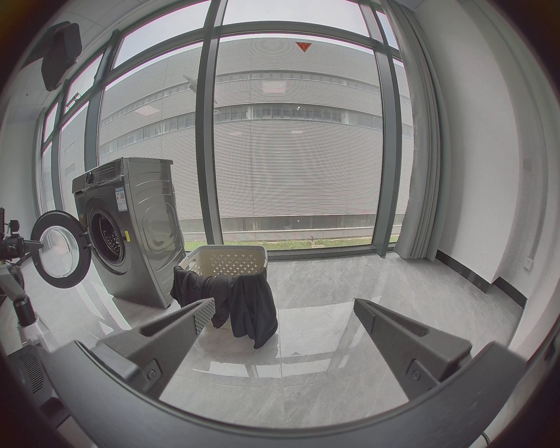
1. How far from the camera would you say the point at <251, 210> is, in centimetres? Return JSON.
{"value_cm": 119.6}
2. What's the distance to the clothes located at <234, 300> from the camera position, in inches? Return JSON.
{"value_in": 19.9}
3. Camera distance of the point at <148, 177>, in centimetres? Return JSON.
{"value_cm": 60.6}
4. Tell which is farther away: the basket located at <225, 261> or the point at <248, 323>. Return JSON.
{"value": "basket located at <225, 261>"}
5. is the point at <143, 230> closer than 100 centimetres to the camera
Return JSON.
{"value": true}
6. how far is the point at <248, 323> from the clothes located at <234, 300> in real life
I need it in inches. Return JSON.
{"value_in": 4.4}
